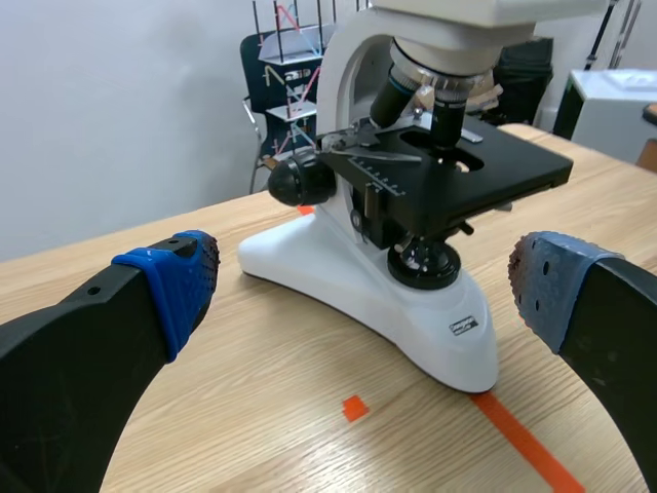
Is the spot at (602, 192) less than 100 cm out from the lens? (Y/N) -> Y
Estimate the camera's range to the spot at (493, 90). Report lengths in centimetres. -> ~205.4 cm
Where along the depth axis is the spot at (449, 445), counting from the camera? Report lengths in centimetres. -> ~30.9 cm
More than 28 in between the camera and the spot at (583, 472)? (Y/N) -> N
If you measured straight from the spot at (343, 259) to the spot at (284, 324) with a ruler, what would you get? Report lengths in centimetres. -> ~9.0 cm
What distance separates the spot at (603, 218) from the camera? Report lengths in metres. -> ~0.551 m
